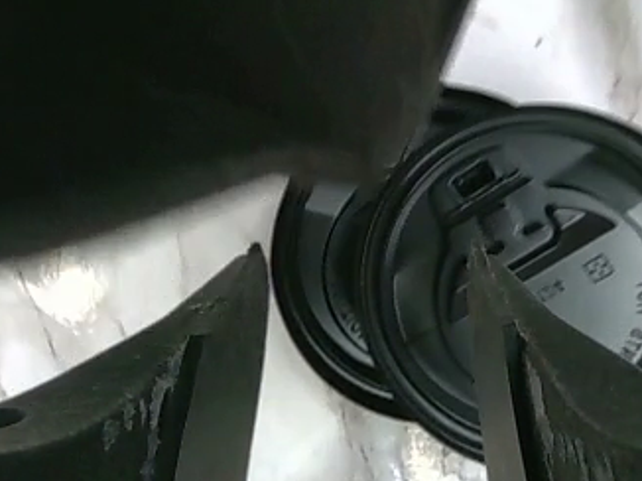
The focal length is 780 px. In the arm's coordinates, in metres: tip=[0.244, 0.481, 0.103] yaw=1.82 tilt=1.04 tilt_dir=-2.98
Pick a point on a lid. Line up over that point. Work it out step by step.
Lid: at (564, 194)
Going straight down, the gripper lands at: (339, 284)
Offset right in the image ≈ 0.056 m
Offset up in the image ≈ 0.022 m
Image right, in the arm's axes = (cos(yaw), sin(yaw)) = (cos(1.82), sin(1.82)) = (-0.247, 0.969)
Image up, in the arm's axes = (-sin(yaw), cos(yaw)) = (-0.969, -0.247)
Move = offset right × image right + offset up × image up = 0.056 × (-0.247, 0.969) + 0.022 × (-0.969, -0.247) = (-0.035, 0.049) m
Target = tip + move = (0.244, 0.481) + (-0.035, 0.049) = (0.209, 0.530) m
Distance to move = √((-0.035)² + 0.049²) = 0.060 m
Lined up before moving (within 0.02 m)? 0.060 ≥ 0.02, so no
